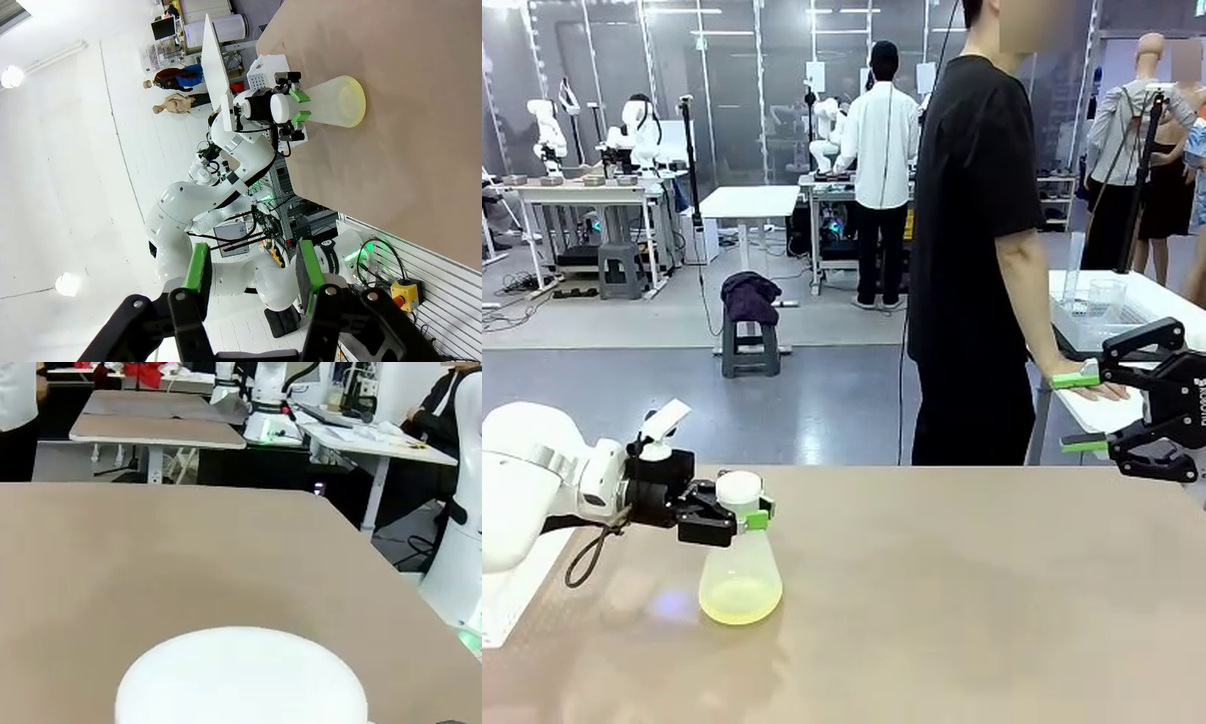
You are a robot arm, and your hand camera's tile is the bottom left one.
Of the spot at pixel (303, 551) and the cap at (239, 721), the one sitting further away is the spot at pixel (303, 551).
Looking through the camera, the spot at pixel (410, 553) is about 271 cm away.
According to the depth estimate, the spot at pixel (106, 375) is 329 cm from the camera.
